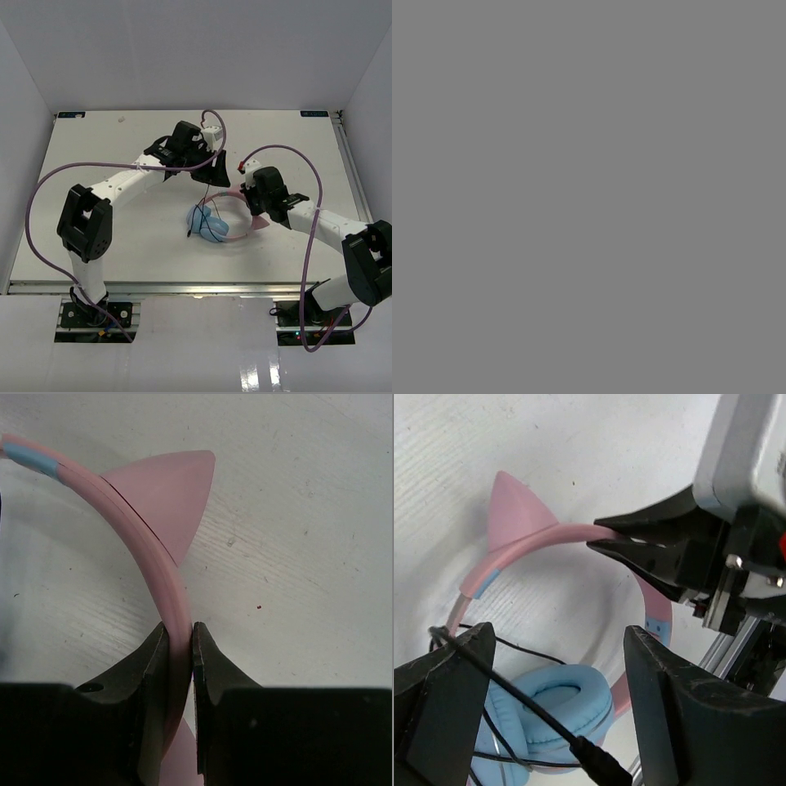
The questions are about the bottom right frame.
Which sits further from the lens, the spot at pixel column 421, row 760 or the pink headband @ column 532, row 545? The pink headband @ column 532, row 545 is deeper.
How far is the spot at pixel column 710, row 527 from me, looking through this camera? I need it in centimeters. Depth: 17 cm.
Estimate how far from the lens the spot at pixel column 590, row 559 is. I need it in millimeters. 324 mm, roughly.
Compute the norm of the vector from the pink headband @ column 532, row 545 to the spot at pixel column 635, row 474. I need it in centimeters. Close to 17 cm.
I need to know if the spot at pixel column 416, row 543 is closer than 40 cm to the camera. Yes.
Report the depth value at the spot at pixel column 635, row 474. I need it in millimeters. The depth is 344 mm.
